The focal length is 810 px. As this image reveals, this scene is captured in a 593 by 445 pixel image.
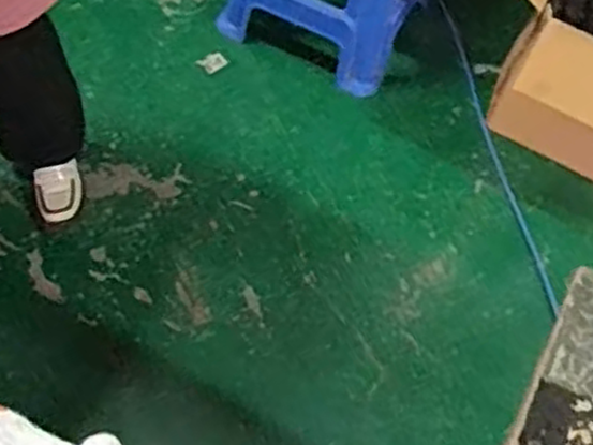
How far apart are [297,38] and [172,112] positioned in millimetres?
330

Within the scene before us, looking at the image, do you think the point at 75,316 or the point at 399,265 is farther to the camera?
the point at 399,265

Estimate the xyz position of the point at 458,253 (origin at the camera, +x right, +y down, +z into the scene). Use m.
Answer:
(0.331, 0.063, 1.681)

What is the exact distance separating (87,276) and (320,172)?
0.537m

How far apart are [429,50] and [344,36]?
30.8 centimetres

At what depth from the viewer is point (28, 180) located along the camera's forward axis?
1.584 m

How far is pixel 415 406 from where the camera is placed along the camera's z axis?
1.512 m

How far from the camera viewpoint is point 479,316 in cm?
160.0

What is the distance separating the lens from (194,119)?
5.710 ft

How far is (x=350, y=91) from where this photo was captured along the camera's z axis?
182.6 cm

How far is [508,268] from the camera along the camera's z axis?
1662mm

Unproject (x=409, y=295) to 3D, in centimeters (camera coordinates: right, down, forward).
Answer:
(22.2, 14.4, 161.8)

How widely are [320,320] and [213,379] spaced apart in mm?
231

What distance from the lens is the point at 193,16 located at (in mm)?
1862

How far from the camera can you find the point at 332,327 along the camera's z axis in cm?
155.2

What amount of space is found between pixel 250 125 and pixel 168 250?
356mm

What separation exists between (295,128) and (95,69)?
0.462m

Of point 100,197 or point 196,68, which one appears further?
point 196,68

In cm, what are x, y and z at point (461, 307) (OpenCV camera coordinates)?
(32.3, 16.6, 161.3)

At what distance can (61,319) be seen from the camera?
1.489 m

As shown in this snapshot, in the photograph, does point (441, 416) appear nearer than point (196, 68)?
Yes
